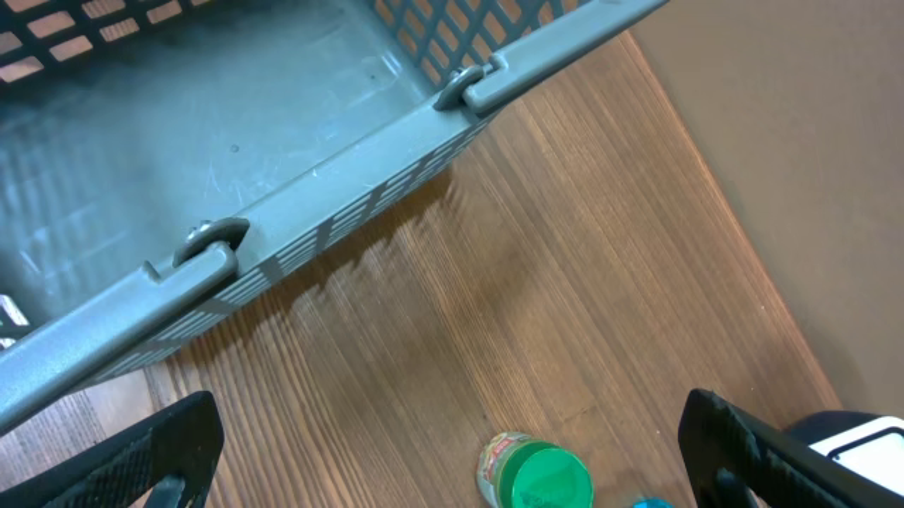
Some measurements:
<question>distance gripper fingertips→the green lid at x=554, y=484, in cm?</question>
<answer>28.4 centimetres in a straight line.</answer>
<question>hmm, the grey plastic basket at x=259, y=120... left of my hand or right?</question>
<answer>Left for the grey plastic basket at x=259, y=120.</answer>
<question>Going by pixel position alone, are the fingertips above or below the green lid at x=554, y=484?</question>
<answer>In the picture, the fingertips are above the green lid at x=554, y=484.</answer>
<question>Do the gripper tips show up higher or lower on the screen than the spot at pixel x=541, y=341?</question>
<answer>In the picture, the gripper tips appear lower than the spot at pixel x=541, y=341.</answer>
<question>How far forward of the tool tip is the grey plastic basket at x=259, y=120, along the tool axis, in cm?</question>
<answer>32.9 centimetres.</answer>
